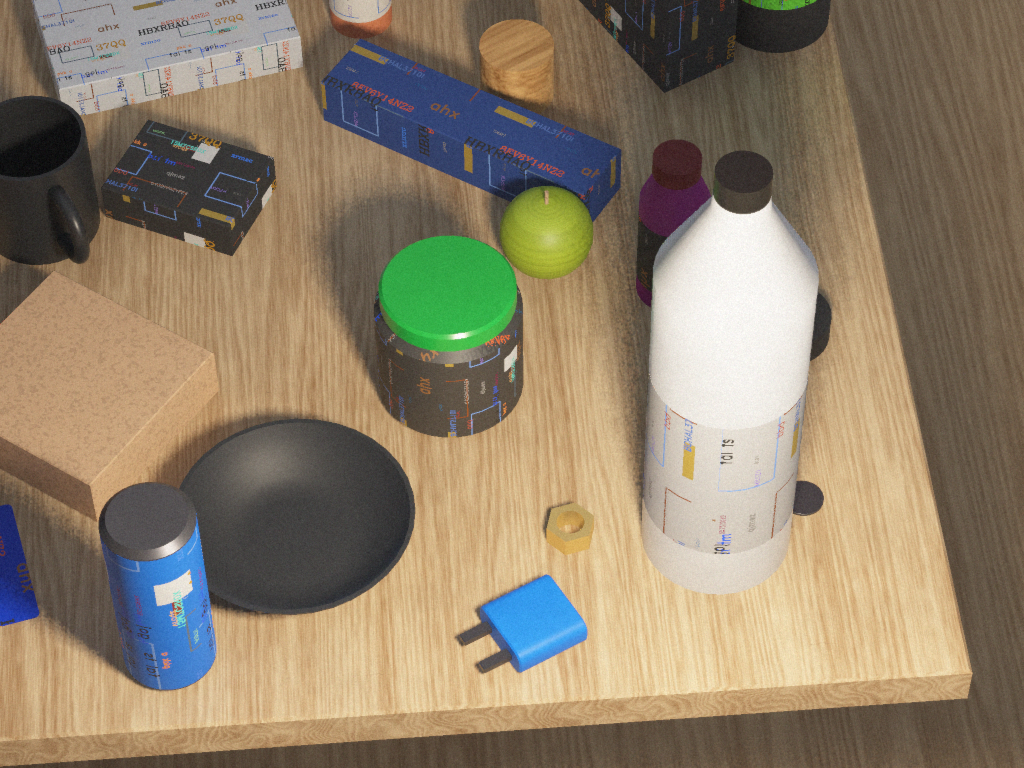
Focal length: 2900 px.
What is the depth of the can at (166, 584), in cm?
158.7
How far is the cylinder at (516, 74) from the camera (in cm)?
197.9
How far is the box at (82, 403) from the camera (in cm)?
183.2
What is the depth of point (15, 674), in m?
1.660
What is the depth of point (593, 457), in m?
1.757
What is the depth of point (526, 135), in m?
1.877
